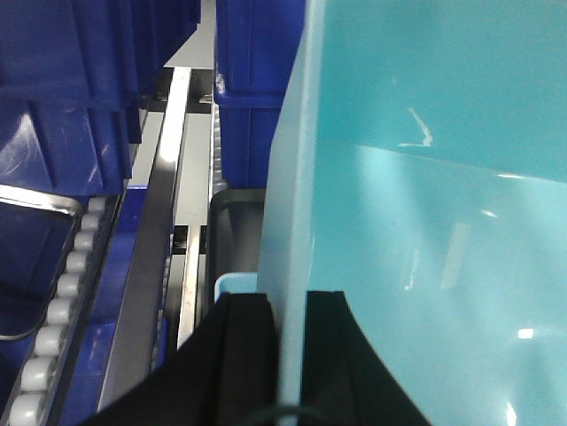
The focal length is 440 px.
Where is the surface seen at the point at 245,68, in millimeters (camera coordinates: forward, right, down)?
(535, -26, -151)

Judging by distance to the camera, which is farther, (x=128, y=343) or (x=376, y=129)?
(x=128, y=343)

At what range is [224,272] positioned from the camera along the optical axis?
494 millimetres

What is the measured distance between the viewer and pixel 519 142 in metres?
0.242

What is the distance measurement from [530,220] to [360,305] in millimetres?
103

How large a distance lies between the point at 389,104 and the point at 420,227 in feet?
0.249

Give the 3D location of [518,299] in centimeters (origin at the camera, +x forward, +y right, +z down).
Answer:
(23.0, 13.2, 5.6)

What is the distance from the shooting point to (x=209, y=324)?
3.87 inches

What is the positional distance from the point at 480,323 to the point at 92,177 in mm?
498

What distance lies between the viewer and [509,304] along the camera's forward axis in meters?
0.228

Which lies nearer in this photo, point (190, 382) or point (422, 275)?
point (190, 382)

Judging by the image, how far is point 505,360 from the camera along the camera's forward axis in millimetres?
224

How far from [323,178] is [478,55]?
10.9 centimetres

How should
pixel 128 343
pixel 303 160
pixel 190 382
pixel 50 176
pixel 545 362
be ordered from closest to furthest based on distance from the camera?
pixel 190 382 < pixel 303 160 < pixel 545 362 < pixel 128 343 < pixel 50 176

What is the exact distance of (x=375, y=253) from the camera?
0.760 feet

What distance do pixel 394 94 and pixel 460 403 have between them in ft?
0.553

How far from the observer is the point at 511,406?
0.220 meters

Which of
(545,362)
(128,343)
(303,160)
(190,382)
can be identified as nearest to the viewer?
(190,382)

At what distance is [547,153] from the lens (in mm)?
240

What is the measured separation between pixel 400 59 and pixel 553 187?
109mm

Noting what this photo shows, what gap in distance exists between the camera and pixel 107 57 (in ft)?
1.523

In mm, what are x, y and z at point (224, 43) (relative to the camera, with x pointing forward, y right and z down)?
(526, -50, -178)

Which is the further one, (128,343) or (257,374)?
(128,343)
